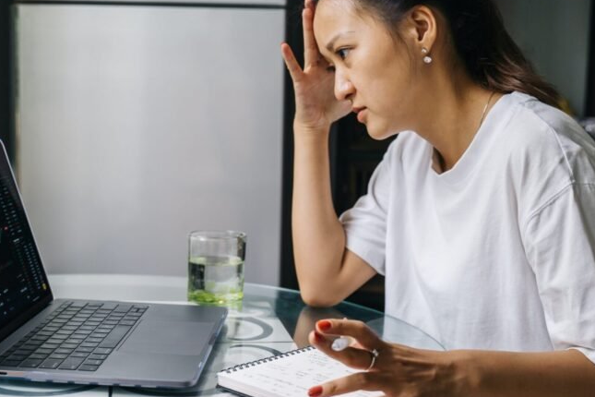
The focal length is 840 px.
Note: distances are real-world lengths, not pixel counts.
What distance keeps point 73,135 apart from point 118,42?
259 mm

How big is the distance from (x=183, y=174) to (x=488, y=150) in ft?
3.79

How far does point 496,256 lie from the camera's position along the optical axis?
1.07m

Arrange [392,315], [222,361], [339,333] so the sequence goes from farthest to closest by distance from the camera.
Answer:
[392,315], [222,361], [339,333]

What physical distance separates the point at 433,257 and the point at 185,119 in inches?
42.2

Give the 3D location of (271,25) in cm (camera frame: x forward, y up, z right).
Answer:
(204, 42, -6)

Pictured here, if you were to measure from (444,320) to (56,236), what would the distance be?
1291mm

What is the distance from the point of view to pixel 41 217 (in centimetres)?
214

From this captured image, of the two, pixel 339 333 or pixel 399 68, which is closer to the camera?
pixel 339 333

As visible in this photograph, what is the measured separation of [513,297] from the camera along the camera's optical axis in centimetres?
106

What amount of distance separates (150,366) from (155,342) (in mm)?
89

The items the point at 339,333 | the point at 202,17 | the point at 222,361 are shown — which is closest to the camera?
the point at 339,333

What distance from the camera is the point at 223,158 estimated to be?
2.10 m

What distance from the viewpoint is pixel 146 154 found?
6.92 ft

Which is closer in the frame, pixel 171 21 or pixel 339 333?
pixel 339 333

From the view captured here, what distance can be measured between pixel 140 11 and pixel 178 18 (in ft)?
0.31

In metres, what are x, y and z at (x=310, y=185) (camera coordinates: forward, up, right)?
(1.35, 0.02, 0.02)

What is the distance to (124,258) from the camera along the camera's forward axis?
84.3 inches

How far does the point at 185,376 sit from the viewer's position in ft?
2.85

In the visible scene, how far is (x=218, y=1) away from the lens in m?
2.05

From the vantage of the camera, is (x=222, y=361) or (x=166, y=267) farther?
(x=166, y=267)

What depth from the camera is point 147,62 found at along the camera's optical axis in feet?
6.79

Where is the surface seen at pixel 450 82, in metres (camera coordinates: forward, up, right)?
(1.17, 0.16, 0.21)
